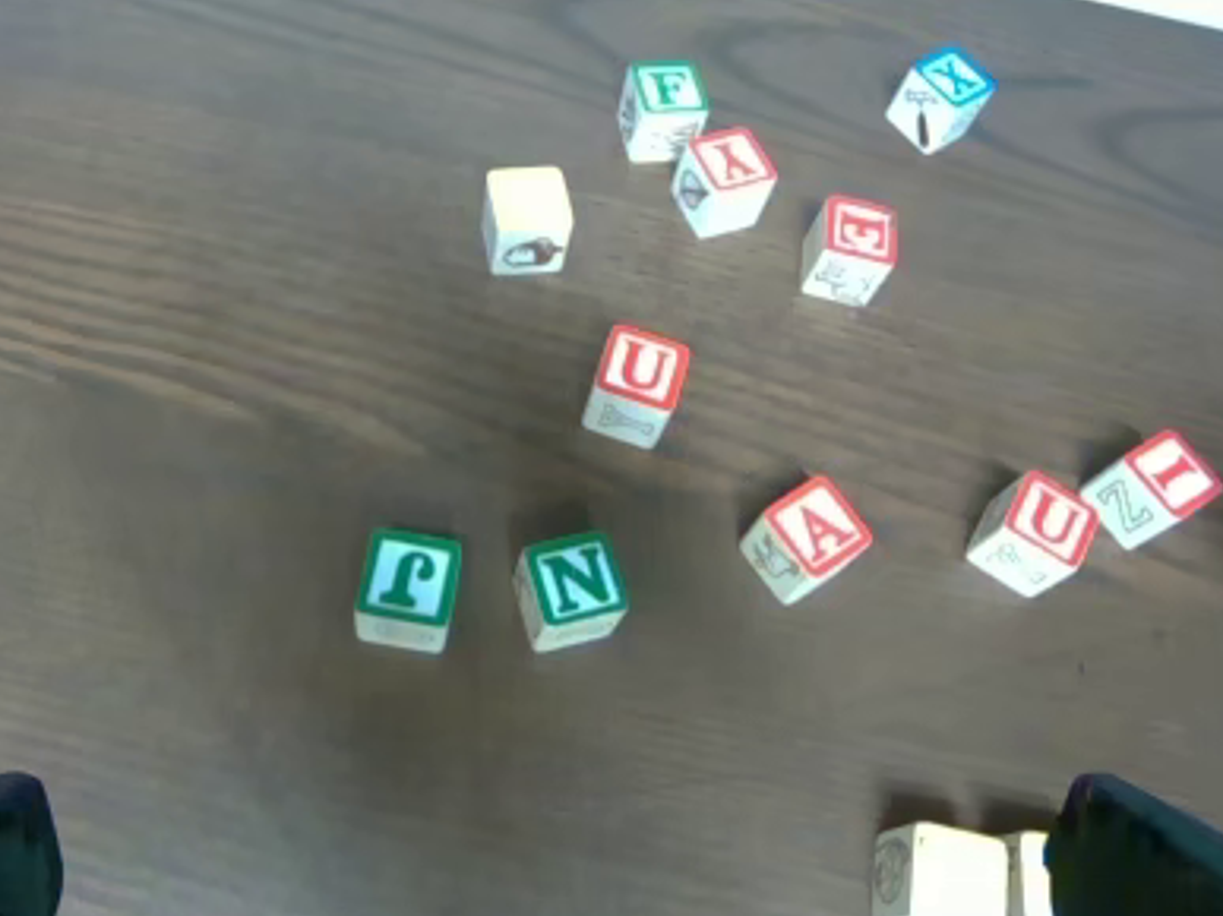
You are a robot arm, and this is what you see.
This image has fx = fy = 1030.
Width across the green cube at (406, 585), please.
1.2in
Checking: how far is the green cube at (406, 585) from my camera right now?
That's 13.0in.
